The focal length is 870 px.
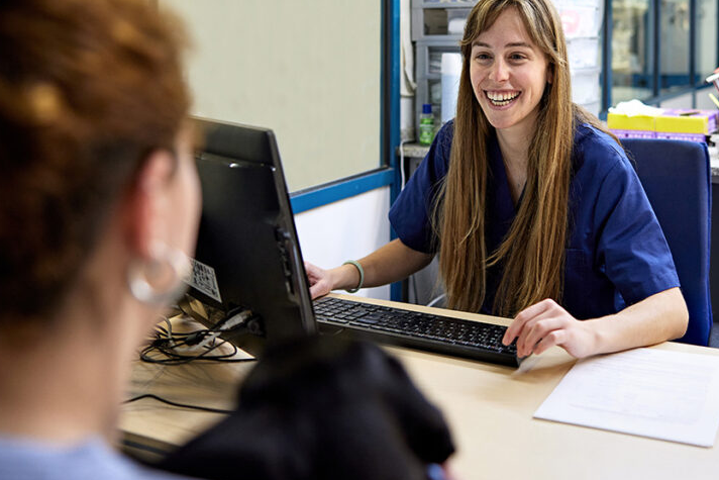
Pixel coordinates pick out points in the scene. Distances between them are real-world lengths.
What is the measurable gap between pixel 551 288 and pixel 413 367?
1.52 feet

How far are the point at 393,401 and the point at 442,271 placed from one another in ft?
4.40

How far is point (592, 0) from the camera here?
11.6 ft

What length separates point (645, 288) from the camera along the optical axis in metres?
1.59

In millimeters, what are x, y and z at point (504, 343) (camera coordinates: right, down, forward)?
(229, 162, 1373)

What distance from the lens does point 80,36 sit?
18.2 inches

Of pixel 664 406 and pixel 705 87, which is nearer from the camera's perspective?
pixel 664 406

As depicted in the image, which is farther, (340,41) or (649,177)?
(340,41)

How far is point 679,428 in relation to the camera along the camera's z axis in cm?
114

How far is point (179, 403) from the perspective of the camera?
1271mm

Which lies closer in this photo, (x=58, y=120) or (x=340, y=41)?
(x=58, y=120)

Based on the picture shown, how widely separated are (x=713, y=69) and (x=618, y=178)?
6341mm

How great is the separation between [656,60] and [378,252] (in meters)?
4.24

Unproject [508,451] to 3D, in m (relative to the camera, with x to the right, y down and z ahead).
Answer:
(0.19, 0.27, 1.11)

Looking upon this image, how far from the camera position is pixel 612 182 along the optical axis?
167cm

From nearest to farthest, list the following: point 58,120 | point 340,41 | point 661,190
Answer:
point 58,120 < point 661,190 < point 340,41

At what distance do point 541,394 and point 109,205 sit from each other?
3.02ft

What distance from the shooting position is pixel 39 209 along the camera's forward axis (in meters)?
0.45

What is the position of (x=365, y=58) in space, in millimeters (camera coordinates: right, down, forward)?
(19, -609, 2902)

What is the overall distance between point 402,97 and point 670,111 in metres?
0.99

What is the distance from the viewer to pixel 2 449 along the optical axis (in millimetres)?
462

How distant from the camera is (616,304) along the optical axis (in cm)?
179

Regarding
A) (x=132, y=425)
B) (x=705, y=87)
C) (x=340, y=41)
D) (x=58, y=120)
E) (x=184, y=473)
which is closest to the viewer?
(x=58, y=120)
